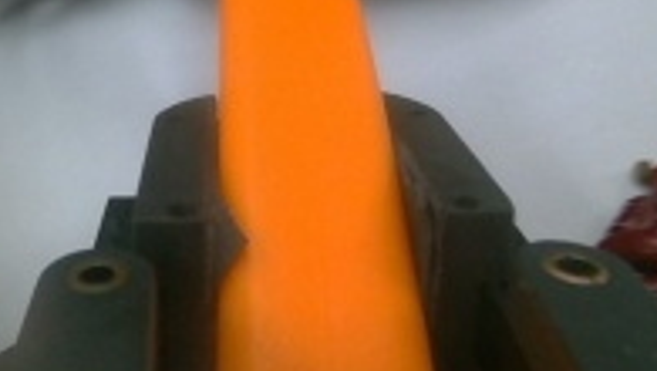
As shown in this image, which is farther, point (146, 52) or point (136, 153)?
point (146, 52)

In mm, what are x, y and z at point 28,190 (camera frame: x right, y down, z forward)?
(-91, 2, 213)

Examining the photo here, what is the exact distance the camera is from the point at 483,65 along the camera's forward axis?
0.221 metres

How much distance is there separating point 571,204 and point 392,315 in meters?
0.120

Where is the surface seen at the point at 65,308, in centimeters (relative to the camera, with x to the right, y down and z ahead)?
(-2.3, 1.1, 6.4)

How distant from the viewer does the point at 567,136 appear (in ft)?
0.650

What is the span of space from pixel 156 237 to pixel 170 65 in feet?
0.589

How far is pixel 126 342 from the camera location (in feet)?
0.197

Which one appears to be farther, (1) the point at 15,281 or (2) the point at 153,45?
(2) the point at 153,45

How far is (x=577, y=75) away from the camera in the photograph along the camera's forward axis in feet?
0.696

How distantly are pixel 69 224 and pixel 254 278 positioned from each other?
0.142 metres

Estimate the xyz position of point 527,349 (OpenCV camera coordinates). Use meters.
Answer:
(0.017, 0.014, 0.069)

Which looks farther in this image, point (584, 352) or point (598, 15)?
point (598, 15)

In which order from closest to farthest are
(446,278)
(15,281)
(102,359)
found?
1. (102,359)
2. (446,278)
3. (15,281)

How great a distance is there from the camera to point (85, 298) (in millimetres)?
65

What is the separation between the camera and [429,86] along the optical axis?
218 millimetres

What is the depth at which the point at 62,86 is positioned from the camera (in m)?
0.245

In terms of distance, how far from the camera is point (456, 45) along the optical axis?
228 millimetres

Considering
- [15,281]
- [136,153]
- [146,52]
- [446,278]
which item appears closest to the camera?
[446,278]

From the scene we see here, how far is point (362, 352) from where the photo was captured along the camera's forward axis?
73 millimetres

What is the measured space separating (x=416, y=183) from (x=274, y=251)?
0.018 meters

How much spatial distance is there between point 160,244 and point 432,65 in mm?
163
